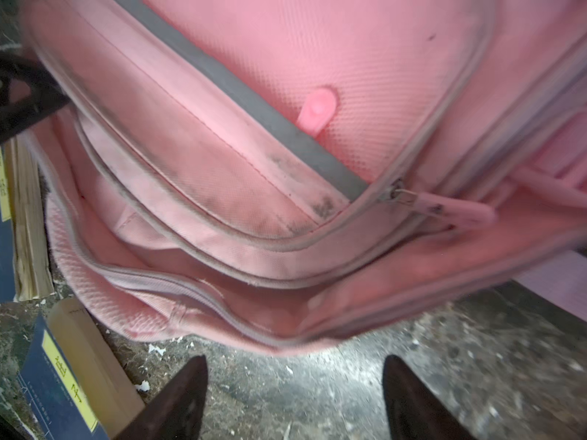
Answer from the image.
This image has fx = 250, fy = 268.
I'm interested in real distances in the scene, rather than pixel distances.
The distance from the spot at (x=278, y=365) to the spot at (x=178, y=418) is 11.5 centimeters.
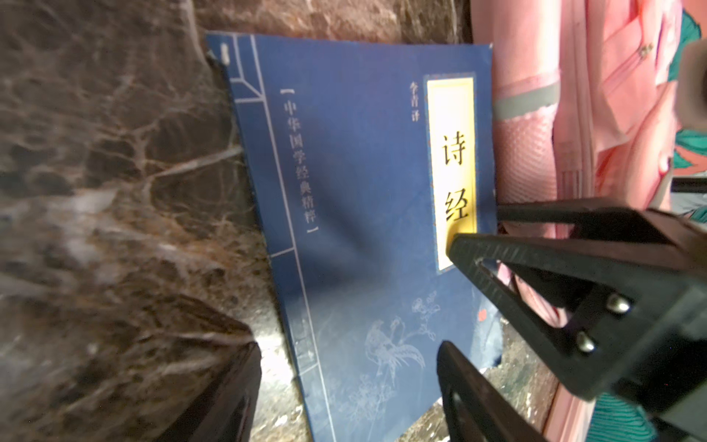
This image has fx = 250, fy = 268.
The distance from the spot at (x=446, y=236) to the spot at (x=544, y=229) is 6.9 centimeters.
